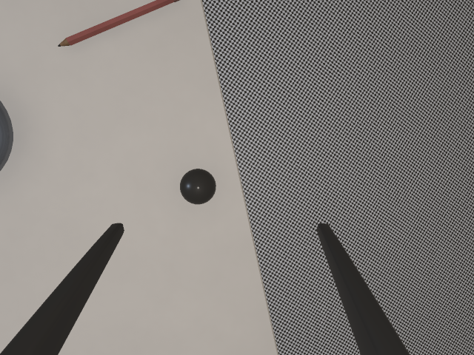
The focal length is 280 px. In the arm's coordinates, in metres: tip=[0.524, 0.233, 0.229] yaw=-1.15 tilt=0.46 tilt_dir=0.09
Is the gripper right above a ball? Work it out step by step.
Ball: pixel (198, 186)
Going straight down, the gripper lands at: (206, 194)
Error right in the picture ≈ -0.009 m
Error up in the picture ≈ 0.009 m
Picture right, in the arm's axes = (cos(yaw), sin(yaw)) = (cos(-1.15), sin(-1.15)) = (0.408, -0.913)
Picture up, in the arm's axes = (-sin(yaw), cos(yaw)) = (0.913, 0.408)
Move = error right × picture right + error up × picture up = -0.009 × (0.408, -0.913) + 0.009 × (0.913, 0.408) = (0.005, 0.012) m
Goal = tip + move = (0.524, 0.233) + (0.005, 0.012) = (0.529, 0.245) m
Distance to move = √(0.005² + 0.012²) = 0.013 m
Lined up (within 0.02 m)? 0.013 < 0.02, so yes
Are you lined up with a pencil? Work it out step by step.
Pencil: pixel (115, 22)
Going straight down, the gripper lands at: (206, 194)
Error right in the picture ≈ -0.095 m
Error up in the picture ≈ 0.186 m
Picture right, in the arm's axes = (cos(yaw), sin(yaw)) = (cos(-1.15), sin(-1.15)) = (0.408, -0.913)
Picture up, in the arm's axes = (-sin(yaw), cos(yaw)) = (0.913, 0.408)
Move = error right × picture right + error up × picture up = -0.095 × (0.408, -0.913) + 0.186 × (0.913, 0.408) = (0.131, 0.163) m
Goal = tip + move = (0.524, 0.233) + (0.131, 0.163) = (0.655, 0.396) m
Distance to move = √(0.131² + 0.163²) = 0.209 m
Lined up (within 0.02 m)? 0.209 ≥ 0.02, so no
